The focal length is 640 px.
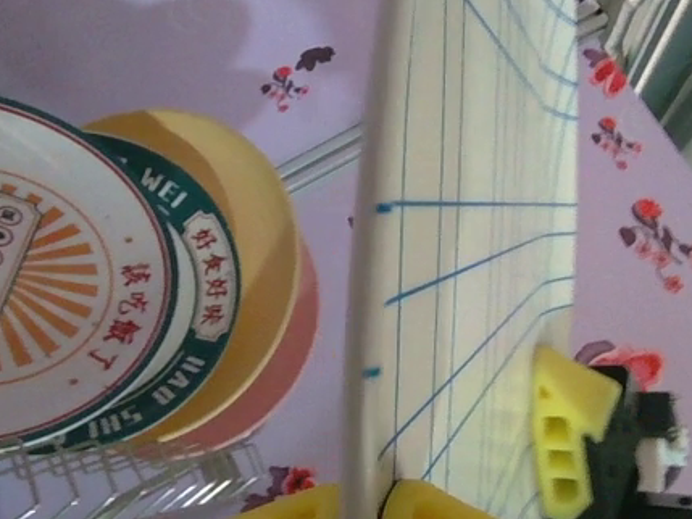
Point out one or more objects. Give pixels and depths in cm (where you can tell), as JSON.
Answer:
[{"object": "yellow plate", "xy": [254, 215], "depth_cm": 36.6}, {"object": "pink plate", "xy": [299, 329]}]

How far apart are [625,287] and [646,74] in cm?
270.4

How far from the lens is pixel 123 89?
0.555m

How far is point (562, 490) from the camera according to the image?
0.238m

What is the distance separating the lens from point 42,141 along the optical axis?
32.0 centimetres

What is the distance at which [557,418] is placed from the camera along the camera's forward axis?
0.238 metres

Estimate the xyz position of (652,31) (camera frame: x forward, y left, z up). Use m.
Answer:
(2.796, -1.358, 1.011)

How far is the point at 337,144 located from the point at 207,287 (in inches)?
18.16

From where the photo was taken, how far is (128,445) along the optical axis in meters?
0.315

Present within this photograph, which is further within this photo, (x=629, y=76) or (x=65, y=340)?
(x=629, y=76)

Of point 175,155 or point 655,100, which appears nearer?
point 175,155

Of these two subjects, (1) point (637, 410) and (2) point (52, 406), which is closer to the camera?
(2) point (52, 406)

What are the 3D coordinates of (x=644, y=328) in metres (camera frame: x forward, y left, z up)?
(0.704, -0.337, -0.078)

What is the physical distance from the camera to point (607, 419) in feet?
0.758

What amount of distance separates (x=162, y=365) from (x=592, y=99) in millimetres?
652

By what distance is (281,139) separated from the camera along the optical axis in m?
0.735

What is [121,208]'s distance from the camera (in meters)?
0.323

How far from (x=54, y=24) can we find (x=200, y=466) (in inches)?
13.06
